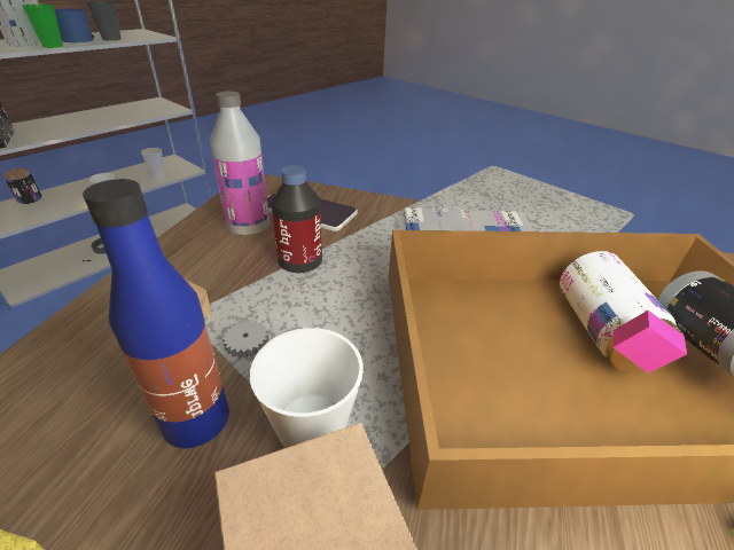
How far off is the spot at <484, 533> from whoever took this picture?
Answer: ~32 centimetres
How far does the camera sit from the jar at pixel <608, 300>?
Answer: ~44 centimetres
Is it the case that the bottle at pixel <239, 169> lies farther from the camera than the spot at <9, 438>?
Answer: yes
Given the spot at <371, 536> and the cup at pixel <306, 383>, return the one closer to the camera.
Answer: the spot at <371, 536>
i need the depth for the spot at <49, 335>
Answer: ~46 centimetres
Could you estimate how far the spot at <672, 374> is from the camera?
Answer: ~44 centimetres
the depth at the spot at <209, 327>?
Answer: ~48 centimetres
From this vantage point, how far off is the spot at <201, 293>?
Answer: ~47 centimetres
